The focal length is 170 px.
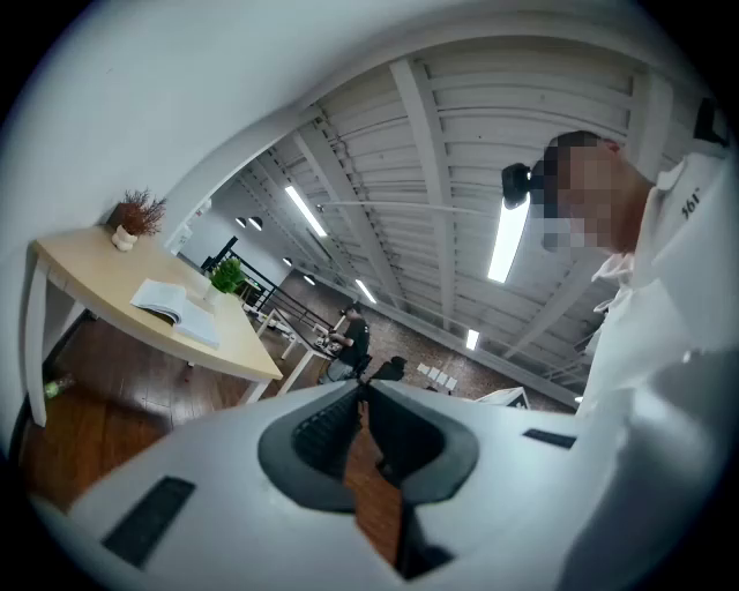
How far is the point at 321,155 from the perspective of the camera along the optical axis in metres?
1.982

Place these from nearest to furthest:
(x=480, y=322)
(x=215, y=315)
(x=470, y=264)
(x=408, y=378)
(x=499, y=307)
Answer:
(x=215, y=315)
(x=470, y=264)
(x=499, y=307)
(x=480, y=322)
(x=408, y=378)

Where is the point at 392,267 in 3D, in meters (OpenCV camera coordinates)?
(0.552, -0.665, 4.041)

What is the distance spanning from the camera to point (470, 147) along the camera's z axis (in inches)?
46.90

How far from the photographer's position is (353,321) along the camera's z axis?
80.52 inches

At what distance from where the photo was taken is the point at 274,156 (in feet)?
9.191

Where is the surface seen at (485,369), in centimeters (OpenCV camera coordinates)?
(313.4, 200.0, 396.5)

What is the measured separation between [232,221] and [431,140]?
596.8 centimetres

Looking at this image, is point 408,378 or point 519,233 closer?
point 519,233

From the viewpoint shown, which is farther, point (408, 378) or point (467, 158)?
point (408, 378)

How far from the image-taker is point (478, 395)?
3708 millimetres

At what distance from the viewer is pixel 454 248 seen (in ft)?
7.878

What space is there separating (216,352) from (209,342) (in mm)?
46

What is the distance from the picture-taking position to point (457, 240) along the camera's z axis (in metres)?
2.284

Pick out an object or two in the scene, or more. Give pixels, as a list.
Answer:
- book [177,304]

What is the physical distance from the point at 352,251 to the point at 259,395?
420.4 cm

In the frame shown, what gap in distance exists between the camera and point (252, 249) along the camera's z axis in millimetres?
4927

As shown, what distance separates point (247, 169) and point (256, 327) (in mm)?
4540
